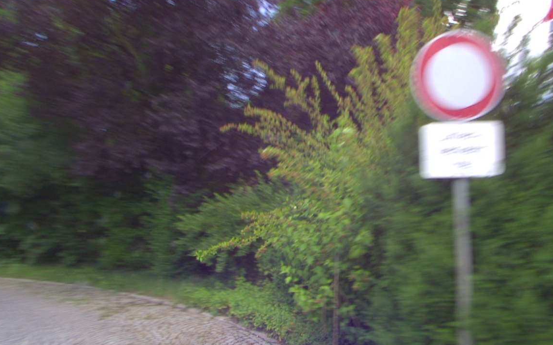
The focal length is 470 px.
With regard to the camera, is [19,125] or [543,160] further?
[19,125]

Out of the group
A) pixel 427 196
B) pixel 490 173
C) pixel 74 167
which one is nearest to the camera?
pixel 490 173

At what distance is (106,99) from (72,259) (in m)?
4.65

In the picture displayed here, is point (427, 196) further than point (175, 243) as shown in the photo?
No

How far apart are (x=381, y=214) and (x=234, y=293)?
4820 mm

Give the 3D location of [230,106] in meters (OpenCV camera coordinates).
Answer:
(-0.98, -1.37, 10.57)

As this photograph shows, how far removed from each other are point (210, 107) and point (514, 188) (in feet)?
32.3

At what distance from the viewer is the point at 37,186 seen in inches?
595

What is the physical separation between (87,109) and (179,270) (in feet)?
14.1

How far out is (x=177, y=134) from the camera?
10.8 metres

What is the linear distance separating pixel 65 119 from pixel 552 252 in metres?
11.9

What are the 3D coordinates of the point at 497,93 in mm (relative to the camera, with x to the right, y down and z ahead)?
(1464, -505, 3069)

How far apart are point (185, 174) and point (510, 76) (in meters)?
9.19

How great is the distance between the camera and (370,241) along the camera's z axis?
13.7ft

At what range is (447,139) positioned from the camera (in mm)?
3100

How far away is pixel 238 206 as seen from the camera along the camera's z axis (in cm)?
935

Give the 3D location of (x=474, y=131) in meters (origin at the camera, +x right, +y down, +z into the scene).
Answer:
(1.32, -0.27, 3.09)

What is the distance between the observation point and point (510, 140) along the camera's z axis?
321 centimetres

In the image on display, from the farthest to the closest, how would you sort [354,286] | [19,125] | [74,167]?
[74,167], [19,125], [354,286]

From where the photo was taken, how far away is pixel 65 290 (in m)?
10.9

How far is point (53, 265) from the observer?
14.3 metres

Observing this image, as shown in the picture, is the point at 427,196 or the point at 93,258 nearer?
the point at 427,196

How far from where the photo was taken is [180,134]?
10.5 m
